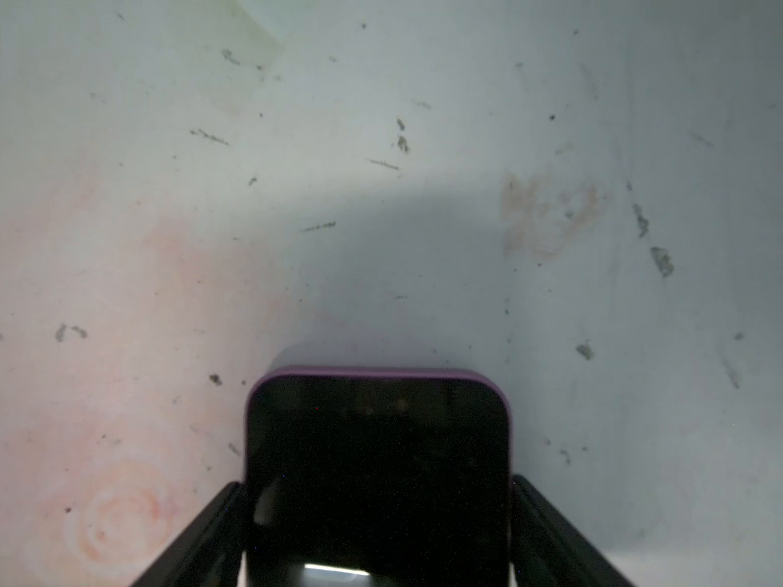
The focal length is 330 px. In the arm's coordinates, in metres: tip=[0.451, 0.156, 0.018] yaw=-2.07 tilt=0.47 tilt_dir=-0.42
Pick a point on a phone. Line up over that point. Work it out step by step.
Phone: pixel (378, 446)
Going straight down, the gripper lands at: (366, 495)
Error right in the picture ≈ 0.004 m
Error up in the picture ≈ 0.016 m
Picture right, in the arm's axes = (cos(yaw), sin(yaw)) = (cos(-2.07), sin(-2.07)) = (-0.479, -0.878)
Picture up, in the arm's axes = (-sin(yaw), cos(yaw)) = (0.878, -0.479)
Move = error right × picture right + error up × picture up = 0.004 × (-0.479, -0.878) + 0.016 × (0.878, -0.479) = (0.012, -0.011) m
Goal = tip + move = (0.451, 0.156) + (0.012, -0.011) = (0.463, 0.145) m
Distance to move = √(0.012² + (-0.011)²) = 0.016 m
Lined up before moving (within 0.02 m)? 0.016 < 0.02, so yes
